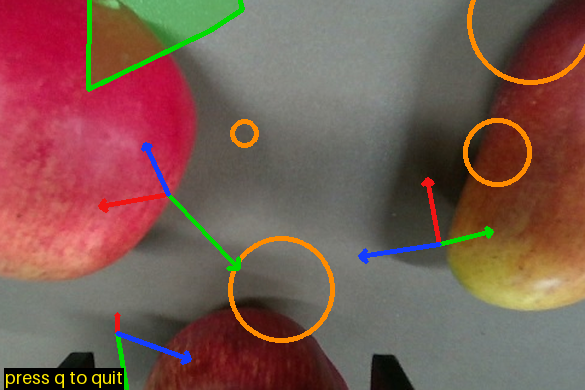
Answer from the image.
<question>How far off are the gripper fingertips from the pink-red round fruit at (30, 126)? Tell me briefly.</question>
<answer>roughly 0.111m</answer>
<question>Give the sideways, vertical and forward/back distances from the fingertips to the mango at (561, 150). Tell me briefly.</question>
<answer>0.092m right, 0.080m up and 0.031m back from the fingertips.</answer>
